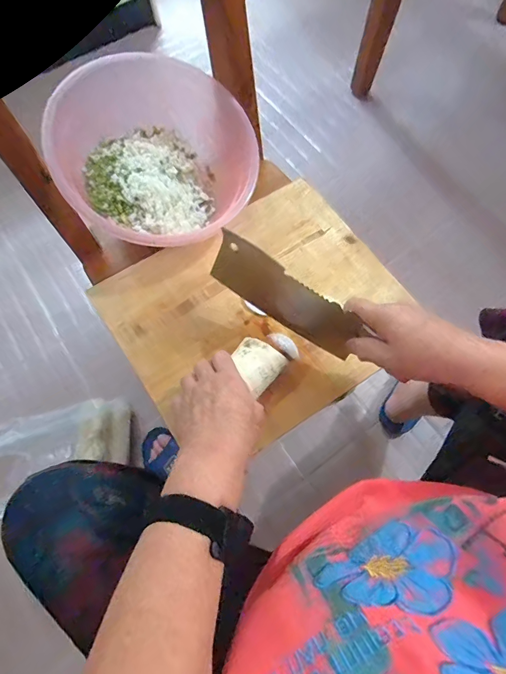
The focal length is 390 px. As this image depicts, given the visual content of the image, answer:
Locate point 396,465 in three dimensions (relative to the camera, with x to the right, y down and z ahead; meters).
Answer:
(0.324, 0.291, 0.881)

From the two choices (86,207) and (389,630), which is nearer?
(389,630)

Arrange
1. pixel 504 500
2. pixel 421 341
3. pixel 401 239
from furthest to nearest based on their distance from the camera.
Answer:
pixel 401 239
pixel 421 341
pixel 504 500

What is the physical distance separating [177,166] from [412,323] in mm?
414

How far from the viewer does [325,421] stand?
3.041 ft

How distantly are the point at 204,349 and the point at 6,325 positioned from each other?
2.496 ft

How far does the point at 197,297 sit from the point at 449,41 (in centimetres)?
170.3

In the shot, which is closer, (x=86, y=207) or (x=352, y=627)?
(x=352, y=627)

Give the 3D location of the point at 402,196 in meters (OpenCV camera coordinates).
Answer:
(0.446, -0.420, 1.166)

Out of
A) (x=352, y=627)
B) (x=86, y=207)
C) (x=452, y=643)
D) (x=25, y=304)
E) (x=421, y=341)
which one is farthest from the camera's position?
(x=25, y=304)

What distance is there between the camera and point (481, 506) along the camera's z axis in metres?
0.29

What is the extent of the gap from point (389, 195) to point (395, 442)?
0.71 metres

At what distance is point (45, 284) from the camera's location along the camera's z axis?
1027mm

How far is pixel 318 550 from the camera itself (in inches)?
12.84

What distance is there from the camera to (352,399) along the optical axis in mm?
923

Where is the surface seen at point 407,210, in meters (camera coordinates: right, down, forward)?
(0.460, -0.377, 1.164)

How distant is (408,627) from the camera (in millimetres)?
209

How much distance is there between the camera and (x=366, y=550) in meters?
0.30

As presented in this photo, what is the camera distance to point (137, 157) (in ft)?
1.78

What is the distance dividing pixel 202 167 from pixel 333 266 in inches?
9.92

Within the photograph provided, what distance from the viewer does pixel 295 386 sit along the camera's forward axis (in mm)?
486

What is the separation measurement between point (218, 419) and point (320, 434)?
60.9cm
